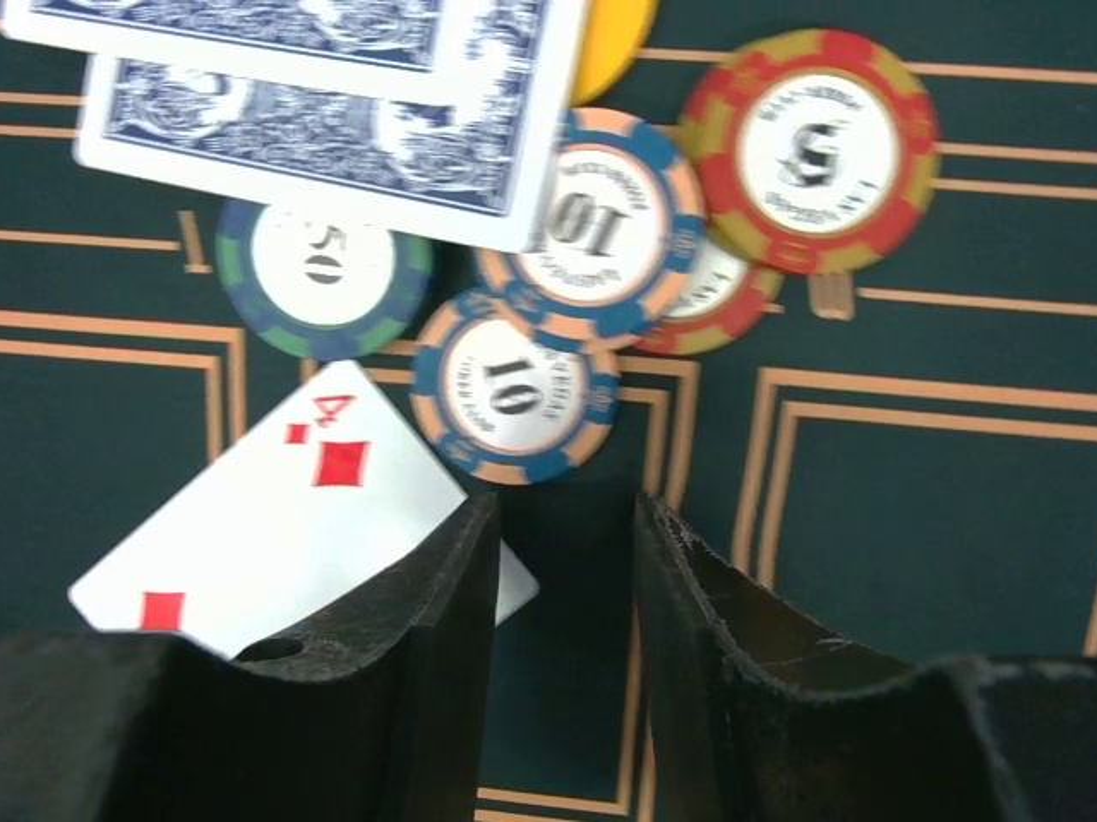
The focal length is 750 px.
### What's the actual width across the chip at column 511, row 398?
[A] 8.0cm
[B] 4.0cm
[B]

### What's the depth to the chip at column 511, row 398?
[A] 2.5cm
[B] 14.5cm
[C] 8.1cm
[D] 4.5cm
[B]

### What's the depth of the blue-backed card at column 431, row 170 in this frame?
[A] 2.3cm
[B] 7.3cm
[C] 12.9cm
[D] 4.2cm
[C]

